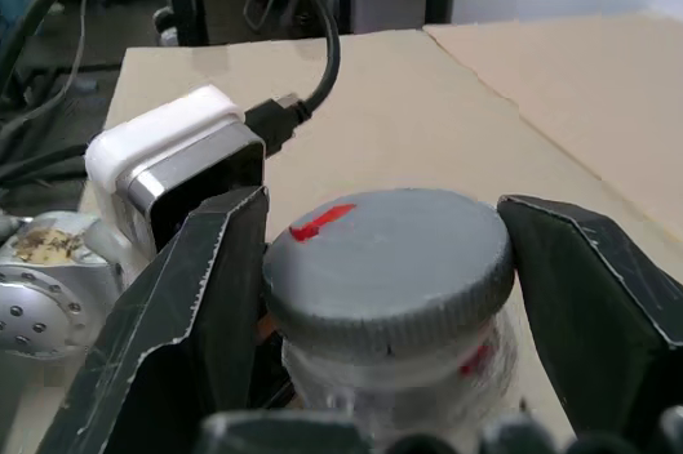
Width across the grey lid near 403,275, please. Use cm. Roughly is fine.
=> Probably around 4 cm.
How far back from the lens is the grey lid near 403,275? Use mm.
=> Somewhere near 85 mm.
